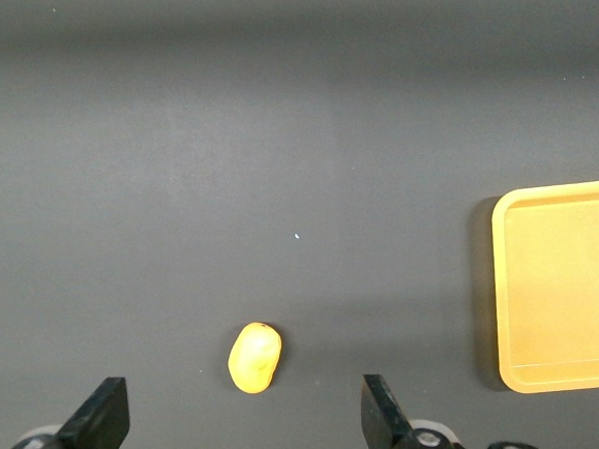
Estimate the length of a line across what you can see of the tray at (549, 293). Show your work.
True size ≈ 26.0 cm
Edge pixels: (545, 187), (545, 390)
Apparent size = 390 - 187 = 203 px
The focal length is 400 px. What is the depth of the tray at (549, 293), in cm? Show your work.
Distance from the camera = focal length * true size / apparent size = 400 * 26.0 / 203 = 51.2 cm
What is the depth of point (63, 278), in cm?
54.0
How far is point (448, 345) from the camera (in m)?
0.54
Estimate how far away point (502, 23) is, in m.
0.50
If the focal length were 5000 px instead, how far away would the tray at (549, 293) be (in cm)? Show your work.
Distance from the camera = focal length * true size / apparent size = 5000 * 26.0 / 203 = 640.4 cm
